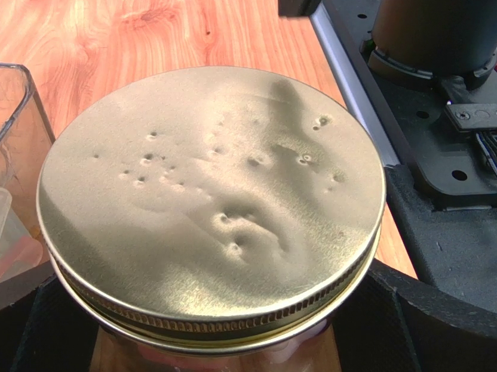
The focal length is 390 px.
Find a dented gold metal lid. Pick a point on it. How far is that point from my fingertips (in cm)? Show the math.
Where the fingertips would meet: at (216, 245), depth ≈ 14.9 cm
Dented gold metal lid: at (211, 188), depth ≈ 8.6 cm
Ahead = object depth - fingertip depth = 8.6 - 14.9 = -6.3 cm
Right of the fingertips ≈ -0.1 cm
Down from the fingertips ≈ -2.1 cm
Distance = √(ahead² + right² + down²) = √((-6.3)² + (-0.1)² + (-2.1)²) = 6.6 cm
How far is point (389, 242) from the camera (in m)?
0.157
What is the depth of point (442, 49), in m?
0.186
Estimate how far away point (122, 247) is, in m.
0.078
